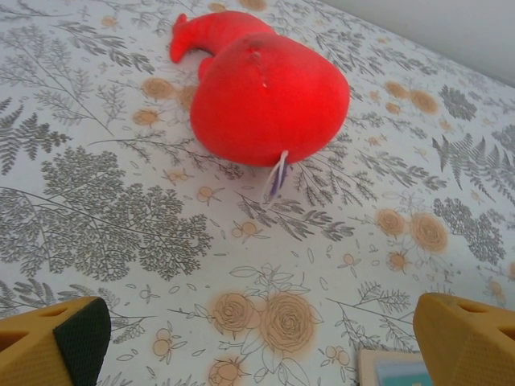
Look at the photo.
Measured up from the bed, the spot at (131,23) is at 0 millimetres.
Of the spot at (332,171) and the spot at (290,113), the spot at (332,171) is lower.
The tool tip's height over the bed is 143 millimetres.
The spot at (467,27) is 24 millimetres above the bed.
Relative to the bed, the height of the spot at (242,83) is 86 millimetres.
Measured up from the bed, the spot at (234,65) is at 85 millimetres.
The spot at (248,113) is 77 millimetres above the bed.
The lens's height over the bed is 238 millimetres.
